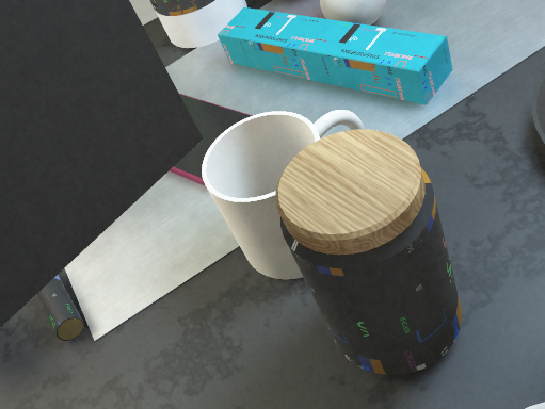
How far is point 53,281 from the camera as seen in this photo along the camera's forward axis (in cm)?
52.2

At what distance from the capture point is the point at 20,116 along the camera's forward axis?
0.959 ft

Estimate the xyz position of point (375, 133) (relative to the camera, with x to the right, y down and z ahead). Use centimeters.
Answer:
(5.1, -3.5, 35.5)

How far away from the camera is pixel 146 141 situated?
1.131 ft

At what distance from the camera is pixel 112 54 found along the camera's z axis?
1.025 feet

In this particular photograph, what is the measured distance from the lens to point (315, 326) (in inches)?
17.69

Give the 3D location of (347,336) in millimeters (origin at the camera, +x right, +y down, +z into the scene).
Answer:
(40, 71, 388)

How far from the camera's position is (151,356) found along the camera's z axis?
472 millimetres

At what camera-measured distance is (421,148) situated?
0.520m

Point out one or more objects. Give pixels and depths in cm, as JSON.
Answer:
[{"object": "battery", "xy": [61, 310], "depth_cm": 49.7}, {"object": "box", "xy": [339, 53], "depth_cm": 56.2}, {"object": "jar", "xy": [371, 249], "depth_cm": 32.9}]

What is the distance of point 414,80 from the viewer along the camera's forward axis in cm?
53.0

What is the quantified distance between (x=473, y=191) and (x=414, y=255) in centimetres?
16.1
